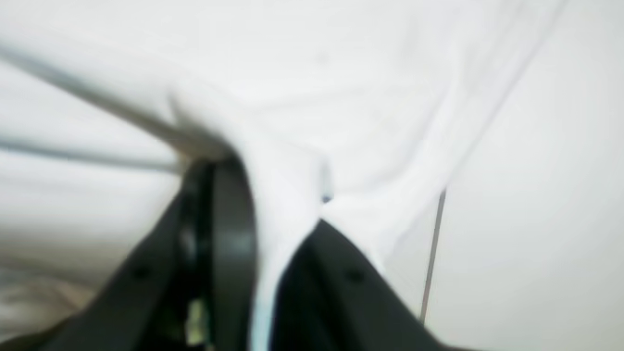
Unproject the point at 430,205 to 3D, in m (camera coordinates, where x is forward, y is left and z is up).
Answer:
(0.173, -0.038, -0.010)

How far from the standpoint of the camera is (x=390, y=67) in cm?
17.0

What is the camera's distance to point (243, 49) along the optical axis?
165mm

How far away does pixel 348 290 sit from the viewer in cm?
8.0

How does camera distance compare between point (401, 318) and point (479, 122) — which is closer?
point (401, 318)

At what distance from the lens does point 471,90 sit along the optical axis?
17.2 cm

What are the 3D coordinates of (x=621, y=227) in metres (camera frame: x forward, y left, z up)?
(0.173, -0.097, -0.017)

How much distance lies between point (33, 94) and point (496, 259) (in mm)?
153

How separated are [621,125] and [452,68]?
0.06m

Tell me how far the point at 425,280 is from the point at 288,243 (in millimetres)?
94

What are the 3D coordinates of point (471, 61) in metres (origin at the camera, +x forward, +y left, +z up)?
(0.173, -0.049, 0.035)

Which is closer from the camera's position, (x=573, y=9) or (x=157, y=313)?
(x=157, y=313)

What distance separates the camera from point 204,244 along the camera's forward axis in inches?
3.66

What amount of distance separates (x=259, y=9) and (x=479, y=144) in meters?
0.08

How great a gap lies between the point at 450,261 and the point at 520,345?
3.7cm

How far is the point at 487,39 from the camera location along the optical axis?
173mm

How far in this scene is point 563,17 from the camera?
0.17m

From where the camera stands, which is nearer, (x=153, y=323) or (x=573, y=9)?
(x=153, y=323)

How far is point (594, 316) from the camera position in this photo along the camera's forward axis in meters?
0.17

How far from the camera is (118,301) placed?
0.243 feet

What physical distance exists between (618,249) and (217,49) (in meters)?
0.14
